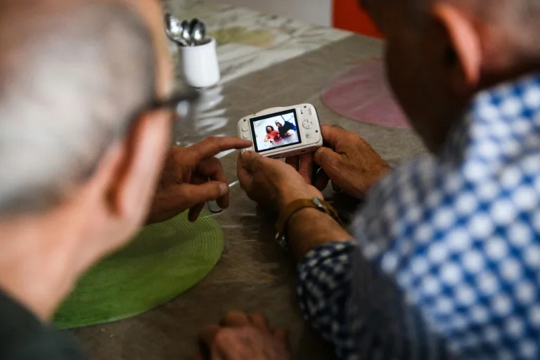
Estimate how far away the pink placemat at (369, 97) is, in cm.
109.7
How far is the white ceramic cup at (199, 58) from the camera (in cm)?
116.4
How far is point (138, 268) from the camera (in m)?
0.663
